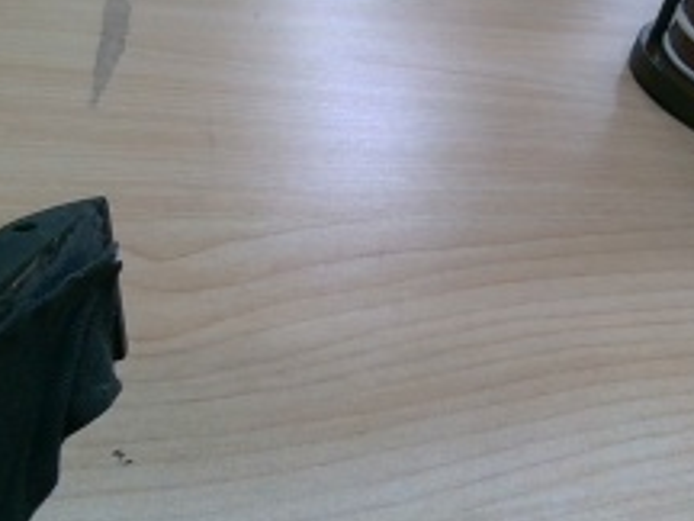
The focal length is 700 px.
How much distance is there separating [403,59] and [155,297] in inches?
5.97

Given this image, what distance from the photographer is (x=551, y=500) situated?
0.478 ft

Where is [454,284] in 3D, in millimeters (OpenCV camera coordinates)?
(29, 6, 186)

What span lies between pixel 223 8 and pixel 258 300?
15.4 cm

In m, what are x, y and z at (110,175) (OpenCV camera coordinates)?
(-0.065, -0.024, 0.195)

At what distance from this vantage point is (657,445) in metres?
0.16

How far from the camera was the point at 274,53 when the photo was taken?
0.846 feet

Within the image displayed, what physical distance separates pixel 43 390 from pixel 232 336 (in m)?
0.09

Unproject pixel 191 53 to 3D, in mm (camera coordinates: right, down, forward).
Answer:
(-55, -74, 248)

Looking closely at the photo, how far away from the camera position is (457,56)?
28.1 cm

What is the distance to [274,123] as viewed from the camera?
0.739ft

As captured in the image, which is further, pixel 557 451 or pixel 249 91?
pixel 249 91

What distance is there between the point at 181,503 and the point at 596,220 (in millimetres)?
149

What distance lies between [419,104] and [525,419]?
0.428 feet

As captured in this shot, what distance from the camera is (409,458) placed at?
14.8 centimetres

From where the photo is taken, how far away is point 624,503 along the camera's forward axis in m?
0.15

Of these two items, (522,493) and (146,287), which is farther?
(146,287)

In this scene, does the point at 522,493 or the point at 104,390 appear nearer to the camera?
the point at 104,390

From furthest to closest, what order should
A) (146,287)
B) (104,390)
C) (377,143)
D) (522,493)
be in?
(377,143)
(146,287)
(522,493)
(104,390)

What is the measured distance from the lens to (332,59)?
0.26 m

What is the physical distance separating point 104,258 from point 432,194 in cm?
14.1

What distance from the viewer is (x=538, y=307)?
185mm

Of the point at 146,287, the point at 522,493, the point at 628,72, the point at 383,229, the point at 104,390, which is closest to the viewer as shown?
the point at 104,390
